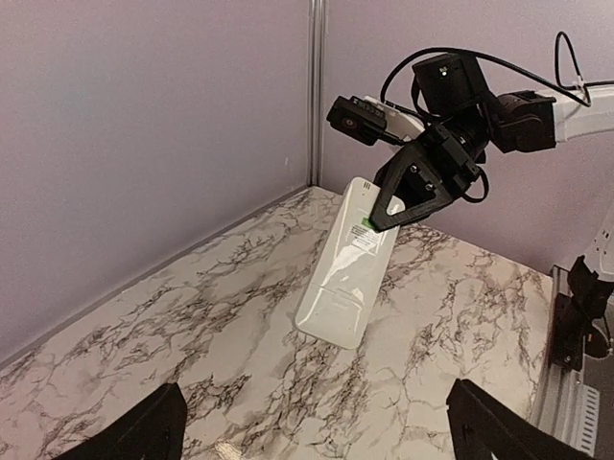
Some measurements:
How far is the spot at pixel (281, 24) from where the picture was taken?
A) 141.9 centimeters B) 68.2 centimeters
B)
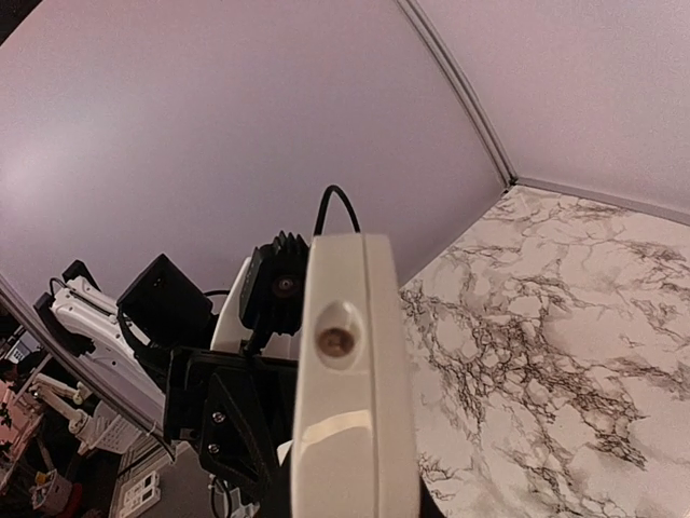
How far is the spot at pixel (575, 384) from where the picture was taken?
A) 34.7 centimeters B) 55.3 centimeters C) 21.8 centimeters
A)
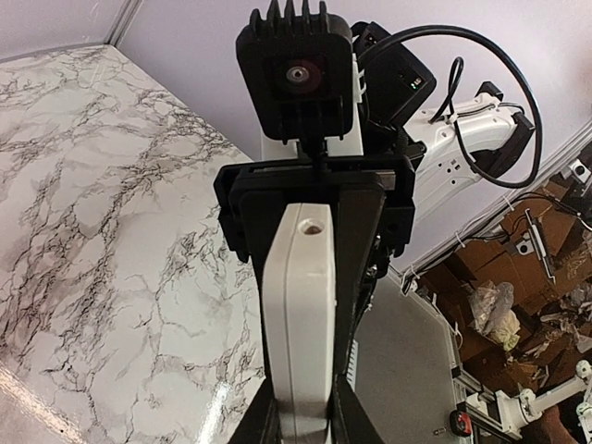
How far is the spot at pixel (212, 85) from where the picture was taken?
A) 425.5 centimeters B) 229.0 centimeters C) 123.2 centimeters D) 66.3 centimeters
D)
